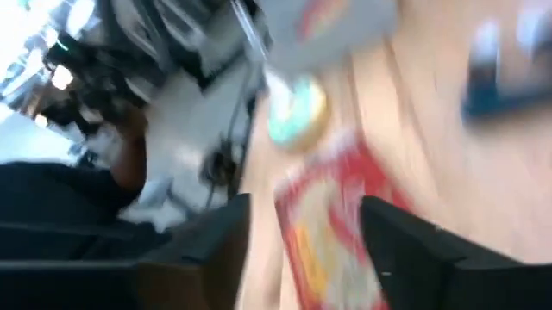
Which object, the spot at (358, 115) or the spot at (216, 257), has more distance to the camera?
the spot at (358, 115)

What is the distance between the spot at (522, 151) and the spot at (390, 201), measured point to point?
8.1 centimetres

Which one is more in the foreground, the spot at (244, 14) or the spot at (390, 201)?
the spot at (390, 201)

